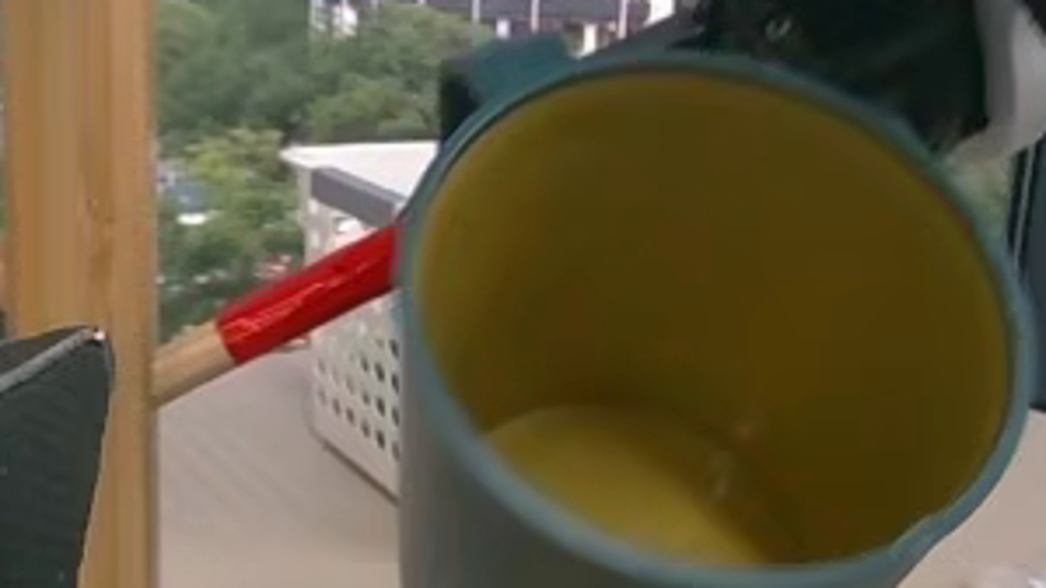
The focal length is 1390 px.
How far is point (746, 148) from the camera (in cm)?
21.0
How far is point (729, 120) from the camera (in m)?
0.207
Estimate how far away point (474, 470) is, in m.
0.173
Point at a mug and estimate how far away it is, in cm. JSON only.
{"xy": [627, 456], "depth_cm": 25.4}
